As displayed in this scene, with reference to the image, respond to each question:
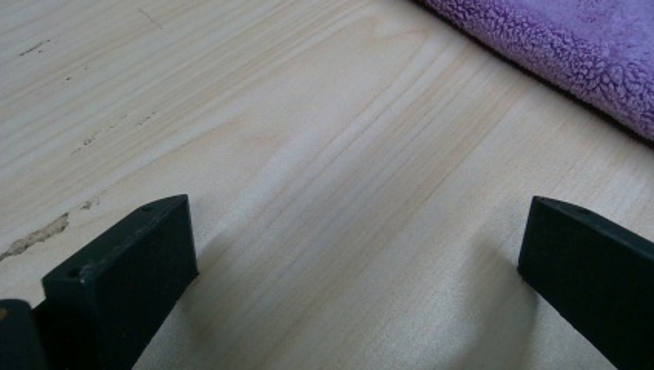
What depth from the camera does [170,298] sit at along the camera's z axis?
7.5 centimetres

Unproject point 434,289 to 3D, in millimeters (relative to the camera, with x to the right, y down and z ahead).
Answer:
(31, 30, 94)

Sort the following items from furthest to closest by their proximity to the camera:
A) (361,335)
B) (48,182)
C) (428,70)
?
(428,70)
(48,182)
(361,335)

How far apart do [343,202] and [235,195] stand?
3.5 centimetres

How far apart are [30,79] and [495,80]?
0.597 ft

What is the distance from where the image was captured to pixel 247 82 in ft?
0.42

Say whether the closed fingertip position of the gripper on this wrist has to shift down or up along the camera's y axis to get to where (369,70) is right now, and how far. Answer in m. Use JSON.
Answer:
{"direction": "up", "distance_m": 0.052}

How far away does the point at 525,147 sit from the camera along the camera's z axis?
0.12m

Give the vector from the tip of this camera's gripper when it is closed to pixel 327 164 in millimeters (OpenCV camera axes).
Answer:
(-10, -13, 0)

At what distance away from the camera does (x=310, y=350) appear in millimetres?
87

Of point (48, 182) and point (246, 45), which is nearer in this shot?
point (48, 182)

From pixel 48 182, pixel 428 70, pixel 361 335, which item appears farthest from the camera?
pixel 428 70

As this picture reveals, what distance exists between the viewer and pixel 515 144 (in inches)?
4.58

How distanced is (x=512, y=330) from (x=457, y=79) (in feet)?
0.30

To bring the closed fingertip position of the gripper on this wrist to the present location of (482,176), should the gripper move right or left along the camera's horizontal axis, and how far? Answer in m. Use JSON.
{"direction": "right", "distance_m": 0.041}

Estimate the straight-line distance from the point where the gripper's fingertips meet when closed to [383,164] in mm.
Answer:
16

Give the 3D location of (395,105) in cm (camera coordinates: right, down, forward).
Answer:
(2.6, -2.9, 12.4)

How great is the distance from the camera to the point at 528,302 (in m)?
0.09

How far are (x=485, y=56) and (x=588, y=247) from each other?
0.10m

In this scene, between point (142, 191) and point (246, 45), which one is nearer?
point (142, 191)

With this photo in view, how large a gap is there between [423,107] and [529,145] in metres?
0.04

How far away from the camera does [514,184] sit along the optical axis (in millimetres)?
109

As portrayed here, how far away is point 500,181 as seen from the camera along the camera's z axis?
0.11m

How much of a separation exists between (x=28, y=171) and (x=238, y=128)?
0.07 meters

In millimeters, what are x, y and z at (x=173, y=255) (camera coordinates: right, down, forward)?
(-35, 16, 76)

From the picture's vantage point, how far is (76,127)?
119 mm
